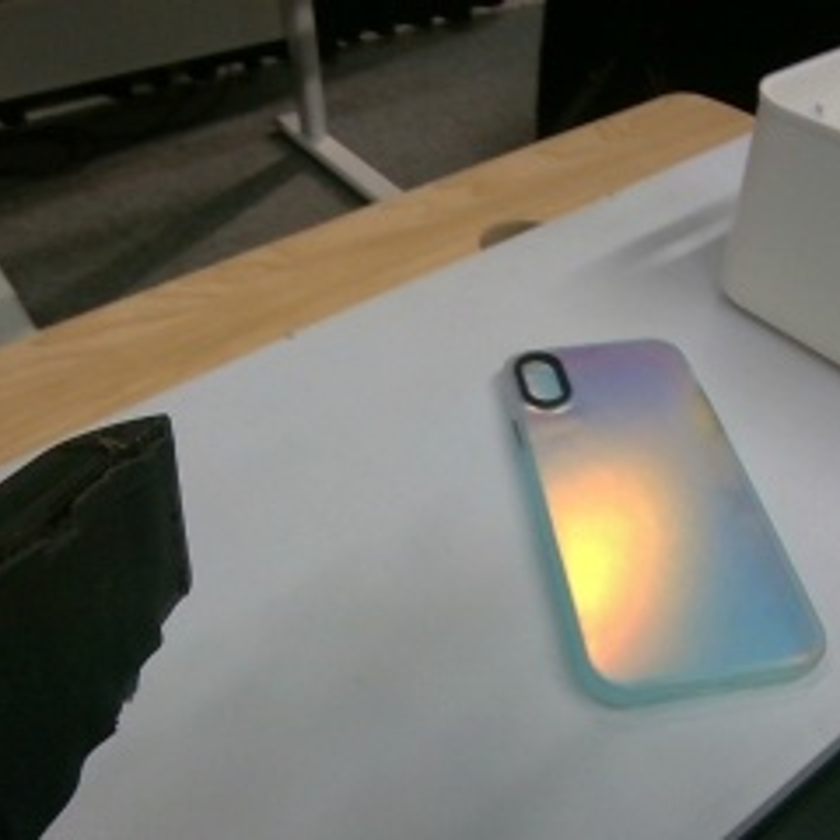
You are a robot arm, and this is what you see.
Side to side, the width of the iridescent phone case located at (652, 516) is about 77 mm.
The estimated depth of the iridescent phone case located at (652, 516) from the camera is 254 mm.
